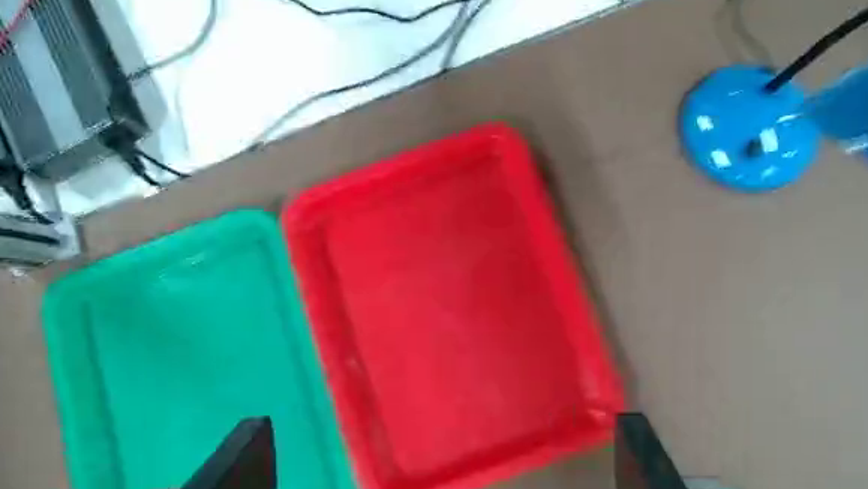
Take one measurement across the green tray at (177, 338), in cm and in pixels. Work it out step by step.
Physical size ~ 25.9 cm
Edge pixels: (64, 442), (317, 367)
Apparent size = sqrt((317 - 64)**2 + (442 - 367)**2) = 264 px
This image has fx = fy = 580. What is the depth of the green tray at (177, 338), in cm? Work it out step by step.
Depth = focal length * physical size / apparent size = 580 * 25.9 / 264 = 56.9 cm
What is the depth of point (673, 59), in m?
0.643
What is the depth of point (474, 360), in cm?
58.8
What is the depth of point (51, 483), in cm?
58.8
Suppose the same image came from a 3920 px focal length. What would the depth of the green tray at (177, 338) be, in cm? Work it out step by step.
Depth = focal length * physical size / apparent size = 3920 * 25.9 / 264 = 384.6 cm
